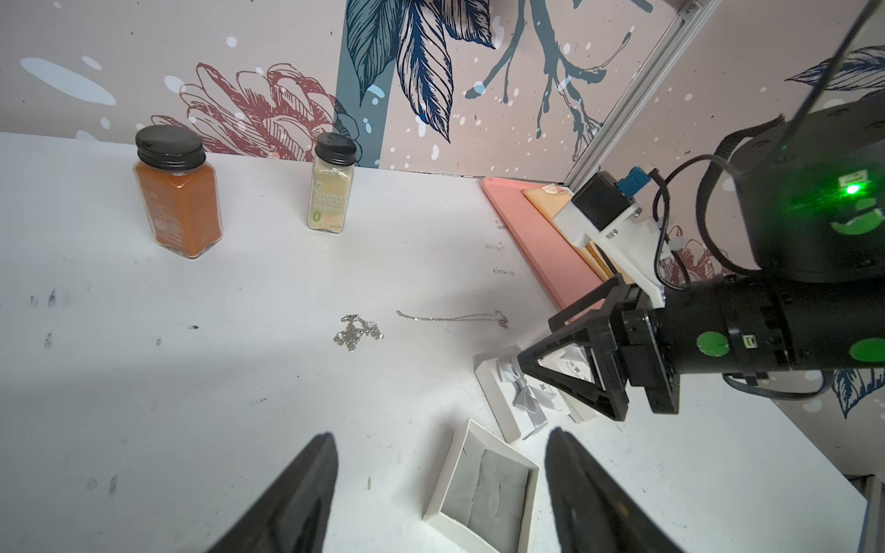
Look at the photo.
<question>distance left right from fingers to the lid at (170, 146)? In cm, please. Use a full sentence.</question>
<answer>Lining my fingers up with the lid at (170, 146) takes a sideways move of 21.3 cm left.</answer>
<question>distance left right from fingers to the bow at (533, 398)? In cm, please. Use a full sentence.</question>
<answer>Lining my fingers up with the bow at (533, 398) takes a sideways move of 9.2 cm right.</answer>
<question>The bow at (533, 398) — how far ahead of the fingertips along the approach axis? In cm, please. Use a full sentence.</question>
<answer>The forward distance from the fingertips along the approach axis to the bow at (533, 398) is 16.0 cm.</answer>
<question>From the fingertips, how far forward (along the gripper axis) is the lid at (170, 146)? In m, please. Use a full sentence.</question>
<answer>The fingertips would draw level with the lid at (170, 146) after a forward move of 0.198 m.</answer>
